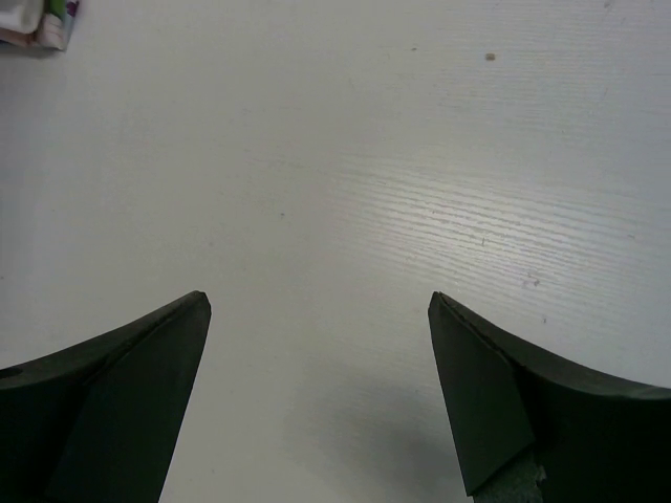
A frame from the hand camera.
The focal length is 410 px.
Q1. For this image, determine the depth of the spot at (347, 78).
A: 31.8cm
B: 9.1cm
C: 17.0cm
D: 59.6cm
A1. A

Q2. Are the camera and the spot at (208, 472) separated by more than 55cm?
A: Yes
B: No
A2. B

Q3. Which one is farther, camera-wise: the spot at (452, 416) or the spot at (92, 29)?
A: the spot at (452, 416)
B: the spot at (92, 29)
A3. B

